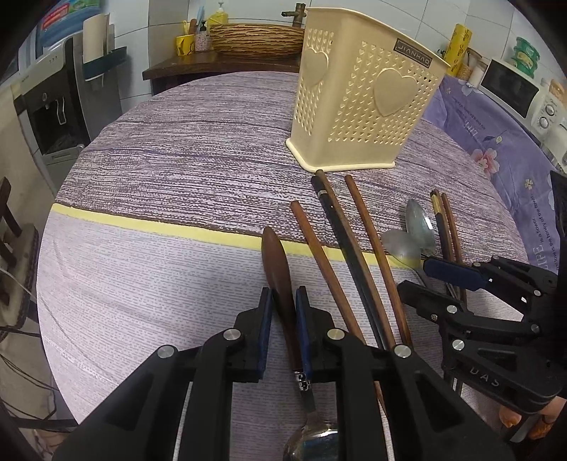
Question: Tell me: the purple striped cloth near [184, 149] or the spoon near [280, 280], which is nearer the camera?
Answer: spoon

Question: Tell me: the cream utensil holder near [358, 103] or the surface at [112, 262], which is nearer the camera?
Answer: surface at [112, 262]

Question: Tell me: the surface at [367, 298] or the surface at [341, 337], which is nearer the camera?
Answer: surface at [341, 337]

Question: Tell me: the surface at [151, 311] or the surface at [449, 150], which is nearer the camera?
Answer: surface at [151, 311]

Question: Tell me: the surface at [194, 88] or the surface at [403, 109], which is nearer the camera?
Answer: surface at [403, 109]

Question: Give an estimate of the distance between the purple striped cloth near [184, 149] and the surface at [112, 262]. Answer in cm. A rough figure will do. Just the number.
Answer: 14

